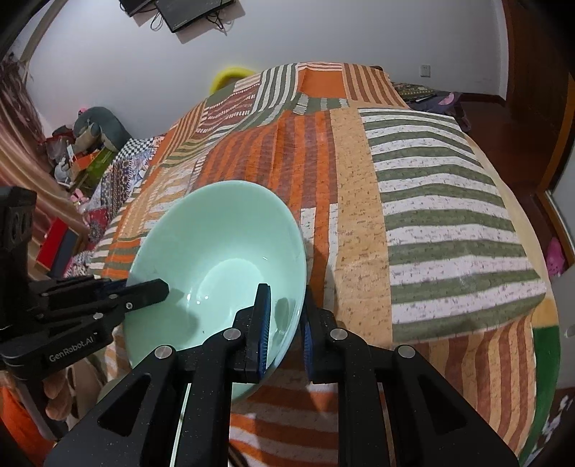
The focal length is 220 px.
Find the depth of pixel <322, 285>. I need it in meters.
Approx. 0.137 m
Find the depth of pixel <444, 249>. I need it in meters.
Approx. 0.112 m
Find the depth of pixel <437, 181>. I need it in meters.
Approx. 0.138 m
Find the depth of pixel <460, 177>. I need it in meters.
Approx. 0.134 m
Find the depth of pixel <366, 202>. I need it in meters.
Approx. 0.156 m
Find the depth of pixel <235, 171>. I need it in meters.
Approx. 0.222 m
